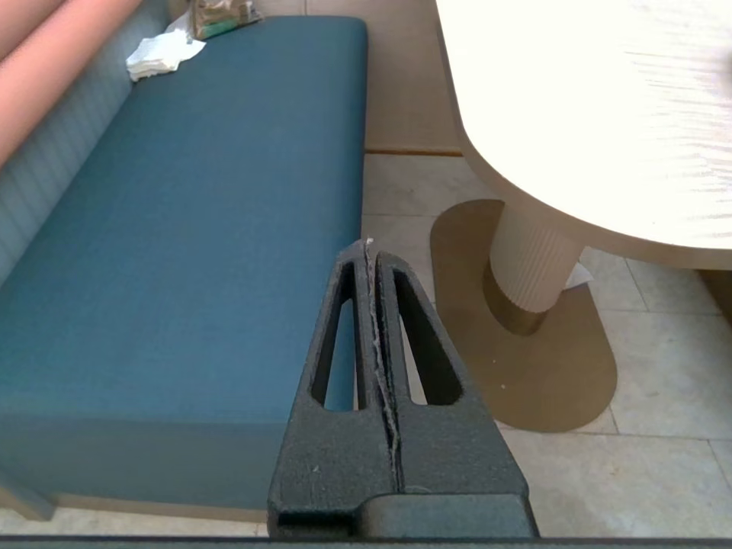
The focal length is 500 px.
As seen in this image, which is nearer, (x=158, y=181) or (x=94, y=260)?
(x=94, y=260)

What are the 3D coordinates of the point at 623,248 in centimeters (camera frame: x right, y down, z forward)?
(17.5, -1.7, 35.8)

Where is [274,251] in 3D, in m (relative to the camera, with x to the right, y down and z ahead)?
(-0.136, -0.034, 0.711)

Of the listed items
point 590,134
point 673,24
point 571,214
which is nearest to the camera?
point 571,214

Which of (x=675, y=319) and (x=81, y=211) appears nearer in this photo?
(x=81, y=211)

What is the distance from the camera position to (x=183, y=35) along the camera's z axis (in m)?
1.217

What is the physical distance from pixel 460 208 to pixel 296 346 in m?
1.010

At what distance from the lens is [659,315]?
132.2cm

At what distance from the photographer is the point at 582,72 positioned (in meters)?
0.515

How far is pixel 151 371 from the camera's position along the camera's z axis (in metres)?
0.560

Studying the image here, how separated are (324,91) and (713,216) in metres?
0.827

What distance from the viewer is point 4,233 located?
65.7 cm

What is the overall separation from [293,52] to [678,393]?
3.892 ft

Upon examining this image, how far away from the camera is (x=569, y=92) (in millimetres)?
484

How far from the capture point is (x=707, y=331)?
129.5 centimetres

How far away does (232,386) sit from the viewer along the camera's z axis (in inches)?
21.91

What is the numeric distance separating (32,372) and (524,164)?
1.883 ft

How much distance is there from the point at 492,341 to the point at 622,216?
0.857 metres

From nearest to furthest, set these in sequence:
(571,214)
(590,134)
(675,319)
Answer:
(571,214), (590,134), (675,319)

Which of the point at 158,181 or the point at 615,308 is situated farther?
the point at 615,308

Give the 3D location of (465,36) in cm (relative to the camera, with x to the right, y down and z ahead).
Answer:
(10.7, -26.3, 56.1)

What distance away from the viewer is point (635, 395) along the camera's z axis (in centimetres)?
116.8

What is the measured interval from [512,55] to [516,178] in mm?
219
